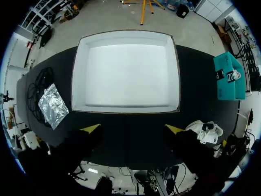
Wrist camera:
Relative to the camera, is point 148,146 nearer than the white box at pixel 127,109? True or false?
false
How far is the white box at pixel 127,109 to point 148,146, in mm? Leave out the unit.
237
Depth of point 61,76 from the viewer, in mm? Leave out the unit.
354
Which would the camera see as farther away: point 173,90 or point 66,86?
point 66,86
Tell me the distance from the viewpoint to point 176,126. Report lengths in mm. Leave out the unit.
354
